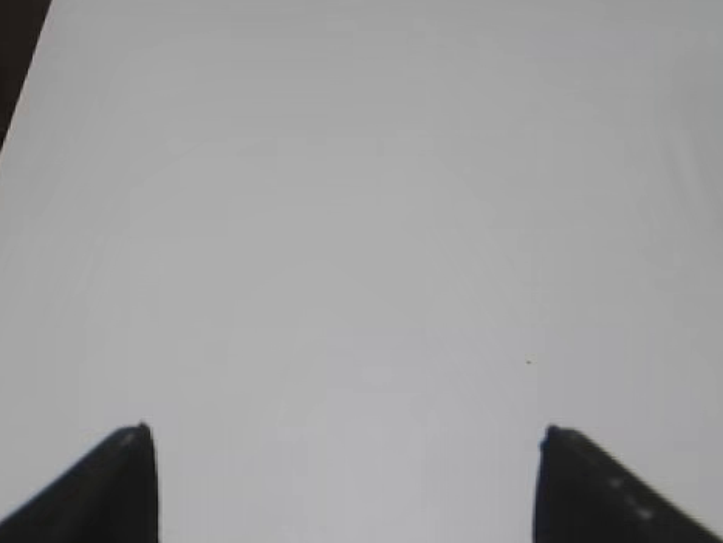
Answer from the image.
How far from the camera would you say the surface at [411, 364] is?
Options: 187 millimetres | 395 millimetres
395 millimetres
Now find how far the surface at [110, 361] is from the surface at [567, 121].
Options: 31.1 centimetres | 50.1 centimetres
31.1 centimetres
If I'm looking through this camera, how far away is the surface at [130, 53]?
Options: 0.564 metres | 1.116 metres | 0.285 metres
0.564 metres
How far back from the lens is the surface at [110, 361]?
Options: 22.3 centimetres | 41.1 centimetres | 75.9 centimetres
41.1 centimetres
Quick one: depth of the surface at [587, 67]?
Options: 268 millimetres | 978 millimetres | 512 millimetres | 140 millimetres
512 millimetres
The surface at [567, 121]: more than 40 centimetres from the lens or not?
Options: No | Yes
Yes
